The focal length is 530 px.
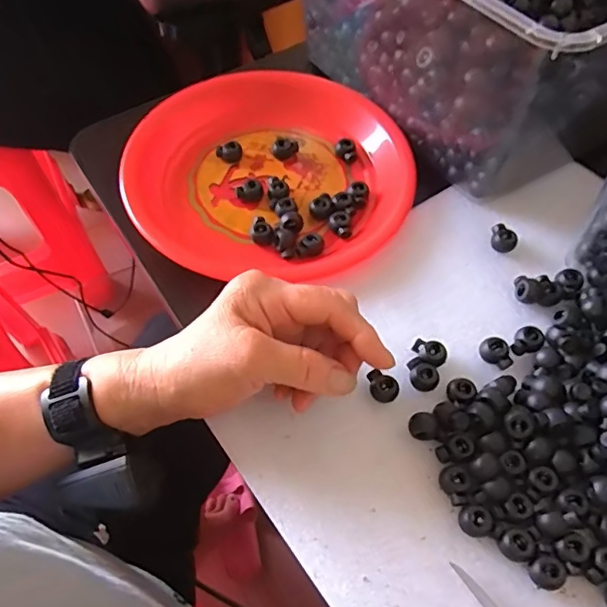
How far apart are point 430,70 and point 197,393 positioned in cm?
29.8

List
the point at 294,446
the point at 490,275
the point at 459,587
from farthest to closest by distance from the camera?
the point at 490,275 > the point at 294,446 > the point at 459,587

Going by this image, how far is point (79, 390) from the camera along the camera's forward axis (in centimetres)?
30.0

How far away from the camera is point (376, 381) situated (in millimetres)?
341

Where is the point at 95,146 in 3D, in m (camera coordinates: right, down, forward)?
(-0.183, -0.136, 0.454)

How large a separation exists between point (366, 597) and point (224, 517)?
74.0 cm

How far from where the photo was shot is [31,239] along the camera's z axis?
1.234 m

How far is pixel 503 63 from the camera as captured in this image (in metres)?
0.411

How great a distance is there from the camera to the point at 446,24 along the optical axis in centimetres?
41.5

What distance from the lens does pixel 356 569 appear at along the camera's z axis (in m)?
0.287

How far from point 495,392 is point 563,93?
21.7 cm

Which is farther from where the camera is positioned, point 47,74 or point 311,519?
point 47,74

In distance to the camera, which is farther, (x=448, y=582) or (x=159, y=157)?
(x=159, y=157)

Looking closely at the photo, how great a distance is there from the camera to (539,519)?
0.301m

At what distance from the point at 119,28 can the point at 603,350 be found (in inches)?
32.76

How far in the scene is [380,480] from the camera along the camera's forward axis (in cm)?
31.6

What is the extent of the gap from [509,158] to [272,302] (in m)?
0.225

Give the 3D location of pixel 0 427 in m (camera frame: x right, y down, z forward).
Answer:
(-0.189, 0.077, 0.307)

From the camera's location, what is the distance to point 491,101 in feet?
1.323

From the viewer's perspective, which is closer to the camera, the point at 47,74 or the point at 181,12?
the point at 181,12

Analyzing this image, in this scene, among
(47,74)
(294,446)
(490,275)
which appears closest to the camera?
(294,446)

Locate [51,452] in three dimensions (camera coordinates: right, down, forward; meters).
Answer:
(-0.163, 0.097, 0.322)

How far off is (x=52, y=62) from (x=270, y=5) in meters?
0.429
